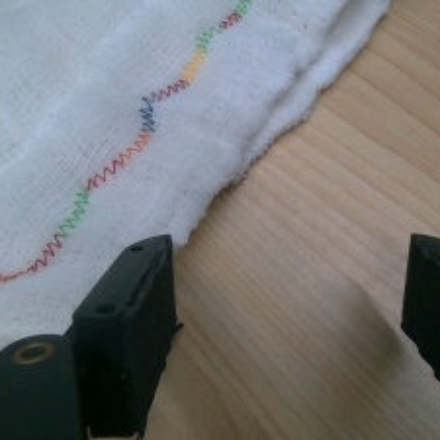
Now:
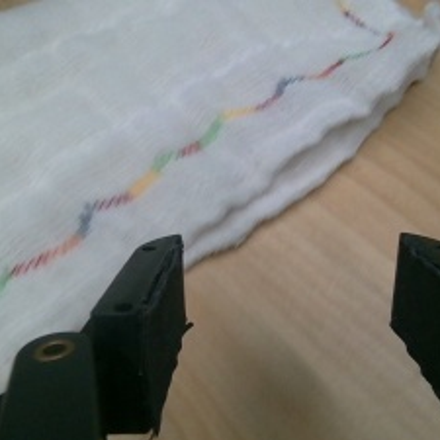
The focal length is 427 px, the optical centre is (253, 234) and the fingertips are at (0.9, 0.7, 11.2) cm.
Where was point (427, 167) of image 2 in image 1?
[418, 48]
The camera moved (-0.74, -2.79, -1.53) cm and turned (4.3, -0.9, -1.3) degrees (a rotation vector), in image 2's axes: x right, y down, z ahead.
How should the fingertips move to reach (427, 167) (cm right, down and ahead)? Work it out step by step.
Same point in image 1: (418, 48)
Lens distortion: small
Corrected for the turn = (418, 48) rotated by (-4.3, 0.9, 1.3) degrees = (425, 88)
Disparity in y = 88 − 167 = -79 px
Pixels from centre = 88 − 234 = -146 px
Depth = (focal length × move down − pixels from centre × move ahead) / disparity = (427 × (-2.79) − (-146) × (-1.53)) / (-79) = (-1191.33 − 223.38) / (-79) = -1414.71 / (-79) = 17.9 cm
Right of the camera = (x − centre x) × depth / focal length = (427 − 253) × 17.9 / 427 = 7.3 cm
Down from the camera = (y − centre y) × depth / focal length = (167 − 234) × 17.9 / 427 = -2.8 cm
From the fingertips = (right, down, depth) − fingertips = (7.3, -2.8, 17.9) − (0.9, 0.7, 11.2) = (6.4, -3.5, 6.7) cm
Would the fingertips close on that exact spot? no
